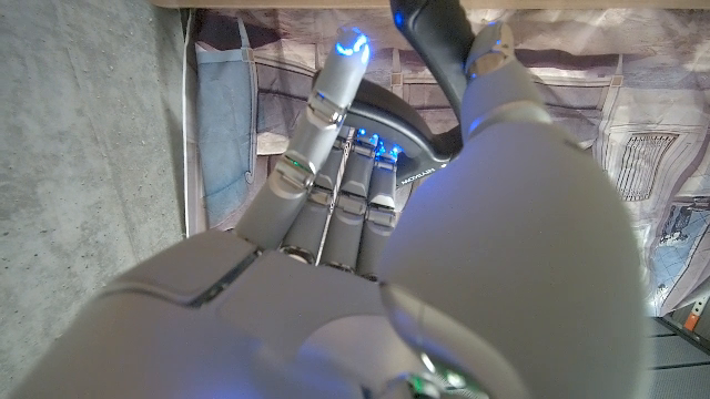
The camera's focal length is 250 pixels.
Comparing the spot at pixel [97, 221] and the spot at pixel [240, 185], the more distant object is the spot at pixel [240, 185].
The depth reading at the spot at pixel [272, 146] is 61.9 cm.
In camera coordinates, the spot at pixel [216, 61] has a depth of 53.7 cm.
